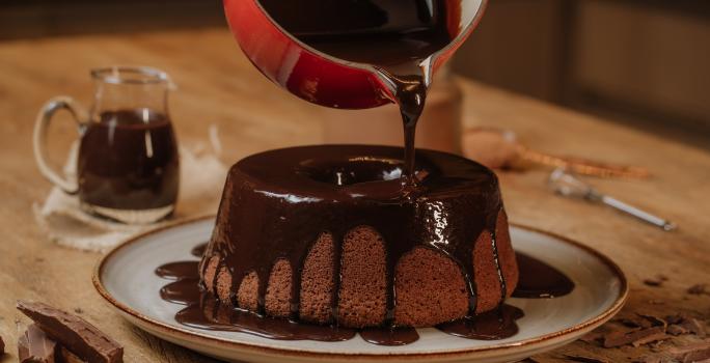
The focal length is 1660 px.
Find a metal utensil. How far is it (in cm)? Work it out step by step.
Location: (515, 154)
Endpoints: (465, 141), (648, 176)
Apparent size = sqrt((648 - 465)^2 + (176 - 141)^2) = 186 px
Real size: about 17.1 cm
Distance = focal length * real size / apparent size = 1660 * 17.1 / 186 = 152.6 cm
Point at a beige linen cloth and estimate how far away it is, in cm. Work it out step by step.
Location: (112, 233)
Endpoints: (44, 229), (226, 171)
Apparent size = sqrt((226 - 44)^2 + (229 - 171)^2) = 191 px
Real size: about 15.5 cm
Distance = focal length * real size / apparent size = 1660 * 15.5 / 191 = 134.7 cm
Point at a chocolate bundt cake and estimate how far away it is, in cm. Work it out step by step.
Location: (359, 239)
Endpoints: (213, 232), (509, 242)
Apparent size = sqrt((509 - 213)^2 + (242 - 232)^2) = 296 px
Real size: about 19.3 cm
Distance = focal length * real size / apparent size = 1660 * 19.3 / 296 = 108.2 cm
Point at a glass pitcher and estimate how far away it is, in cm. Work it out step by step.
Location: (120, 147)
Endpoints: (112, 66), (127, 222)
Apparent size = sqrt((127 - 112)^2 + (222 - 66)^2) = 157 px
Real size: about 12.4 cm
Distance = focal length * real size / apparent size = 1660 * 12.4 / 157 = 131.1 cm
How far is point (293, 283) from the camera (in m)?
1.08
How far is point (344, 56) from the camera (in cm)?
109.1
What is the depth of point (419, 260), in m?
1.08
